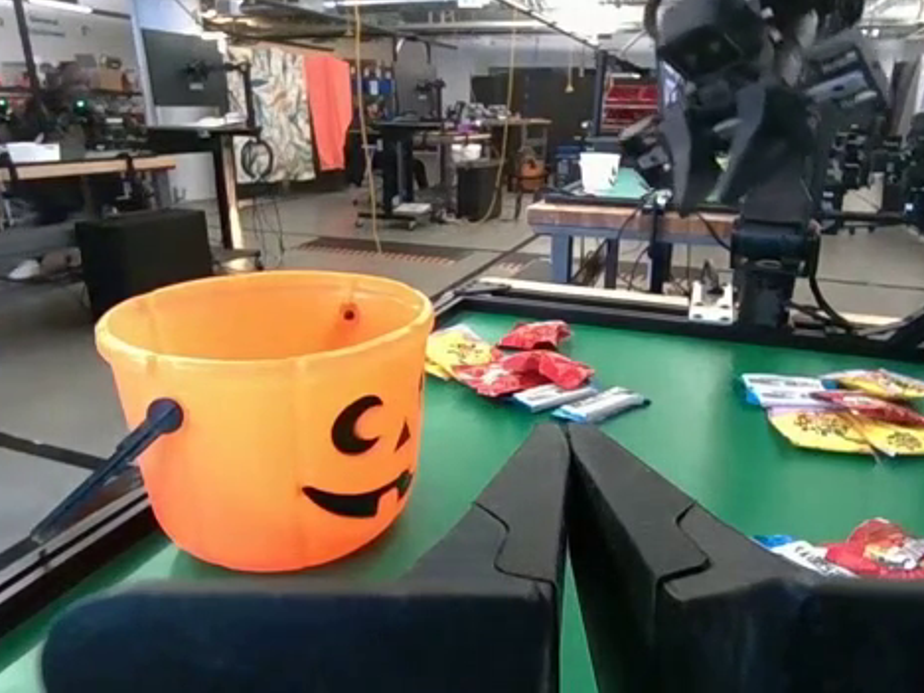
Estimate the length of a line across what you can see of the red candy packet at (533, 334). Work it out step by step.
Physical size ≈ 6.8 cm
Opposite edges: (508, 334), (569, 334)
Size in pixels = 569 - 508 = 61 px
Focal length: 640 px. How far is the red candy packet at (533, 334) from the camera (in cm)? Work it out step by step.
Depth = focal length × physical size / size in pixels = 640 × 6.8 / 61 = 71.3 cm
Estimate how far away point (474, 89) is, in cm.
555.5
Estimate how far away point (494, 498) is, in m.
0.076
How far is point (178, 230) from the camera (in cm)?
335.7
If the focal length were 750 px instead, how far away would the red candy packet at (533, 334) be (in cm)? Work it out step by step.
Depth = focal length × physical size / size in pixels = 750 × 6.8 / 61 = 83.6 cm
